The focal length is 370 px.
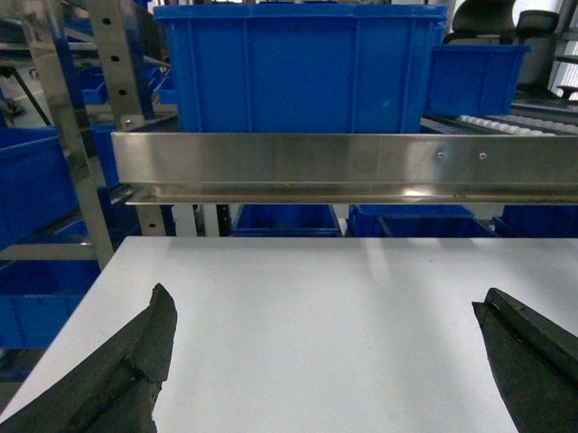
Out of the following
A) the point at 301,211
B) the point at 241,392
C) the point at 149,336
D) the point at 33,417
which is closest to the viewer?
the point at 33,417

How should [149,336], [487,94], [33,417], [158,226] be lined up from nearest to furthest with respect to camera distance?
[33,417]
[149,336]
[158,226]
[487,94]

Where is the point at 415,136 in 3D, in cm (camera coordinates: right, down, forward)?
(15.5, -11.5, 48.1)

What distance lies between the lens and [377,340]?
16.32 inches

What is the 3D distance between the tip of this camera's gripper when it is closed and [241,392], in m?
0.302

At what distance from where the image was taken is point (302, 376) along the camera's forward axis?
37.2 centimetres

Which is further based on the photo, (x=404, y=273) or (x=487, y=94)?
(x=487, y=94)

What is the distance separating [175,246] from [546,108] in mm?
1063

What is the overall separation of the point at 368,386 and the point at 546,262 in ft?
1.228

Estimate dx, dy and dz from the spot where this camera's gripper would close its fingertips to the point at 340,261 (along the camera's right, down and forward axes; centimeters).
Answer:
(5.4, 3.4, 44.3)

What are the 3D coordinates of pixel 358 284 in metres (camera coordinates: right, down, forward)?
(0.081, 0.084, 0.499)

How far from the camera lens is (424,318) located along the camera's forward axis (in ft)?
1.456

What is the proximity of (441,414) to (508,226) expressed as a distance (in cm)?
99.6

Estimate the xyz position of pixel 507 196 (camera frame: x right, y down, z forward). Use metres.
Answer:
(0.305, -0.040, 0.532)

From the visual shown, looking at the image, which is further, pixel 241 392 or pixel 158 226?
pixel 158 226

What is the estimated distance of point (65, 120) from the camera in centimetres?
57.5

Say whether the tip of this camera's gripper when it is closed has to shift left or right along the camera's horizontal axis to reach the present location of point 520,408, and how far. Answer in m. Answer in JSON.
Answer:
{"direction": "right", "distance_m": 0.046}

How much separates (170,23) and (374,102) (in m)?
0.272

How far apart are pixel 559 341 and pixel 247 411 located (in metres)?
0.321

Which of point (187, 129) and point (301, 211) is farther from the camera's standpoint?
point (301, 211)

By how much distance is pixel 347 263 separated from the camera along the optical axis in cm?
53.9

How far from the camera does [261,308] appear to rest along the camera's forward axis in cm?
46.0

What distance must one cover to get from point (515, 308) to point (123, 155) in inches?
20.09

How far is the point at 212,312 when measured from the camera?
1.482 feet

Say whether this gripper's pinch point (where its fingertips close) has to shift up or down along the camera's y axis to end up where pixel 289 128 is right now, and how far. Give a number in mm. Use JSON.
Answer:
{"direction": "up", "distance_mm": 152}

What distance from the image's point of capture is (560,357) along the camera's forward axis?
0.075 m

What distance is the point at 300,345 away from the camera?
0.408 metres
